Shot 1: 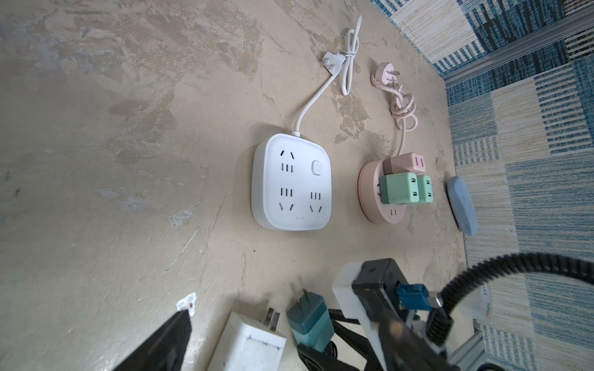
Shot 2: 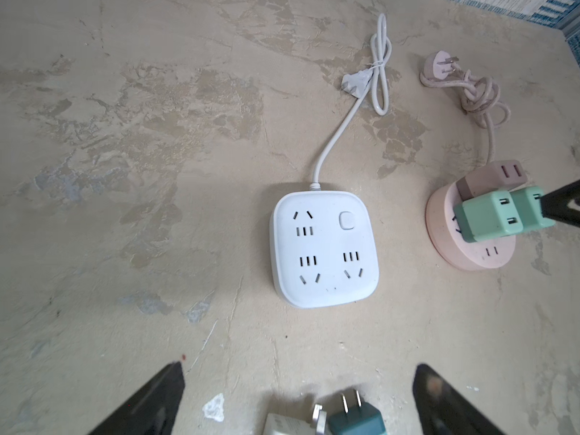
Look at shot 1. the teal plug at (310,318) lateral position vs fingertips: Right 2.8cm.
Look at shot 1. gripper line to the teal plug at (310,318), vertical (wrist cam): Down 13.2cm.
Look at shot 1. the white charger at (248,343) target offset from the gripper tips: Left 3.0cm, then down 10.5cm, then forward 3.7cm.
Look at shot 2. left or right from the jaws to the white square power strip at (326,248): Right.
